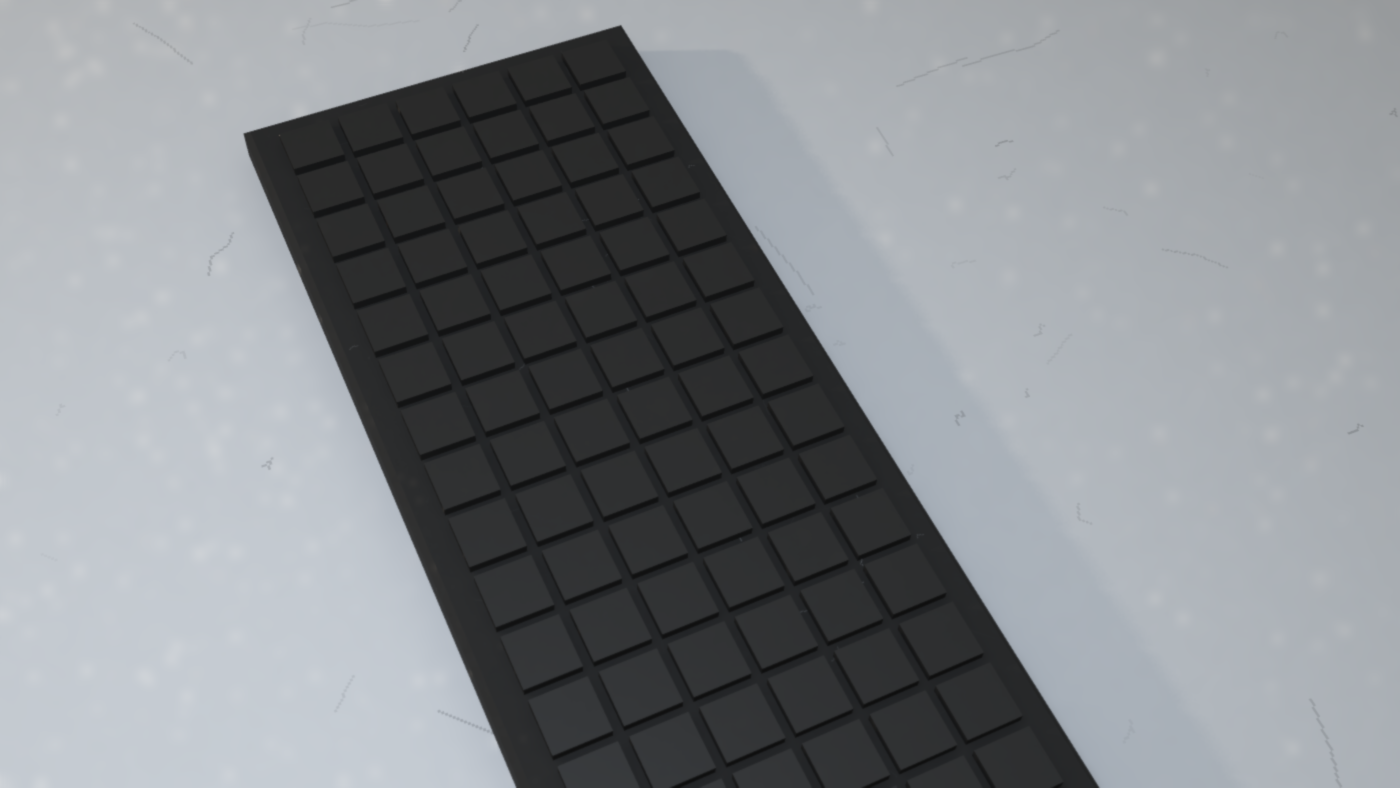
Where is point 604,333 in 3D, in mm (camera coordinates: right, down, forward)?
(-28, -17, 478)

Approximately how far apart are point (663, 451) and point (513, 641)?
0.228ft

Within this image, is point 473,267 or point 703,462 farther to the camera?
point 473,267

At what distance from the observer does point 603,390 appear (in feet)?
1.537

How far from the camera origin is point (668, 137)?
52.6cm

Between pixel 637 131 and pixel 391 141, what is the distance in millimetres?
77

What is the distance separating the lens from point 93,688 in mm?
425

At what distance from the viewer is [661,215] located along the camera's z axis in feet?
1.650

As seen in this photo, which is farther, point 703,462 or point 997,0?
point 997,0

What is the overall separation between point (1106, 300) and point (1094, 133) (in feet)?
0.236

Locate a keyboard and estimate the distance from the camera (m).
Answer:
(635, 449), 0.457 m

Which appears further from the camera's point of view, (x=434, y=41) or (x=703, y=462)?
(x=434, y=41)

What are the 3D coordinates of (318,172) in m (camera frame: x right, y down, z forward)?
(-0.117, -0.068, 0.507)

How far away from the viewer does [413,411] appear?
0.458m

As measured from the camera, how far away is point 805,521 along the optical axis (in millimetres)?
443

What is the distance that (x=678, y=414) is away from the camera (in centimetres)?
46.1

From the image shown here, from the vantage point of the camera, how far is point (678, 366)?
0.472m

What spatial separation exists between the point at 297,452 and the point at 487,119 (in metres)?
0.126
